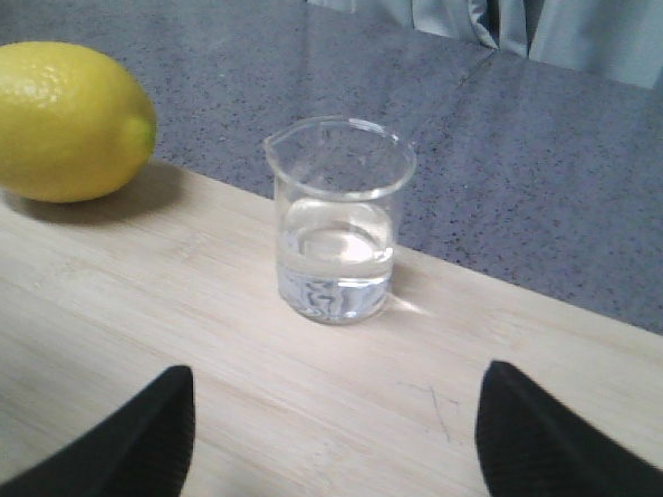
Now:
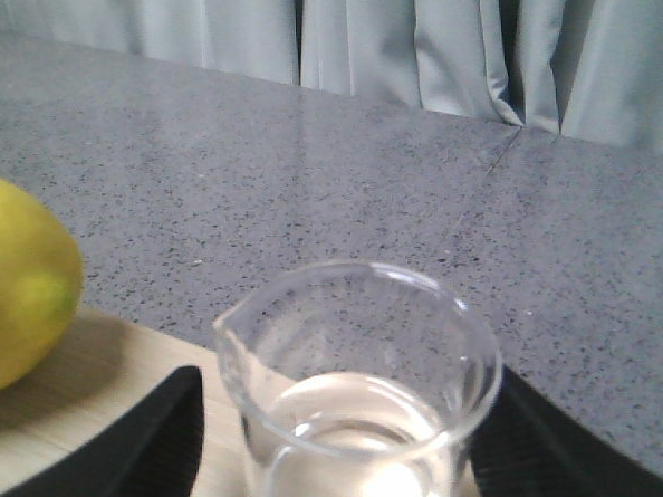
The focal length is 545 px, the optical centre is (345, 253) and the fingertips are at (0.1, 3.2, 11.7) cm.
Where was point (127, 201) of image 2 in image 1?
[164, 92]
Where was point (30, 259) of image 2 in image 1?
[130, 106]
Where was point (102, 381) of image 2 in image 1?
[169, 200]
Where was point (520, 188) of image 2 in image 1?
[481, 99]
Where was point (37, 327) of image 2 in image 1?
[135, 150]
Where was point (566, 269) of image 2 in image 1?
[501, 159]
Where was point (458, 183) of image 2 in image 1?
[432, 93]
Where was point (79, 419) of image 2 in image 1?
[159, 219]
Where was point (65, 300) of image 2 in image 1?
[150, 136]
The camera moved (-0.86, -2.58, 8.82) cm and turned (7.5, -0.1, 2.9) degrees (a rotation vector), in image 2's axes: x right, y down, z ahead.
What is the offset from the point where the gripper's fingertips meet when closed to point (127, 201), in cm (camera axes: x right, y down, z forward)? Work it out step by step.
In image 1: (164, 92)
Lens distortion: small
Corrected for the turn = (164, 92) rotated by (-7.5, 0.1, -2.9) degrees = (164, 176)
Parallax in x = 164 - 127 = 37 px
Pixels from centre = 164 - 345 = -181 px
Depth = (focal length * move right - pixels from centre * move ahead) / parallax = (545 * (-0.86) - (-181) * 8.82) / 37 = (-468.7 - (-1596.42)) / 37 = 1127.72 / 37 = 30.5 cm
Right of the camera = (x - centre x) * depth / focal length = (127 - 345) * 30.5 / 545 = -12.2 cm
Down from the camera = (y - centre y) * depth / focal length = (201 - 253) * 30.5 / 545 = -2.9 cm
Offset = (right, down, depth) - fingertips = (-12.2, -2.9, 30.5) - (0.1, 3.2, 11.7) = (-12.3, -6.1, 18.8) cm
Between the fingers? no
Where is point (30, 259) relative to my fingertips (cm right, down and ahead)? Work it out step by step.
In image 1: (130, 106)
Lens distortion: small
Corrected for the turn = (130, 106) rotated by (-7.5, 0.1, -2.9) degrees = (131, 191)
Parallax in x = 131 - 30 = 101 px
Pixels from centre = 131 - 345 = -214 px
Depth = (focal length * move right - pixels from centre * move ahead) / parallax = (545 * (-0.86) - (-214) * 8.82) / 101 = (-468.7 - (-1887.48)) / 101 = 1418.78 / 101 = 14.0 cm
Right of the camera = (x - centre x) * depth / focal length = (30 - 345) * 14.0 / 545 = -8.1 cm
Down from the camera = (y - centre y) * depth / focal length = (259 - 253) * 14.0 / 545 = 0.2 cm
Offset = (right, down, depth) - fingertips = (-8.1, 0.2, 14.0) - (0.1, 3.2, 11.7) = (-8.2, -3.0, 2.3) cm
Between the fingers? no
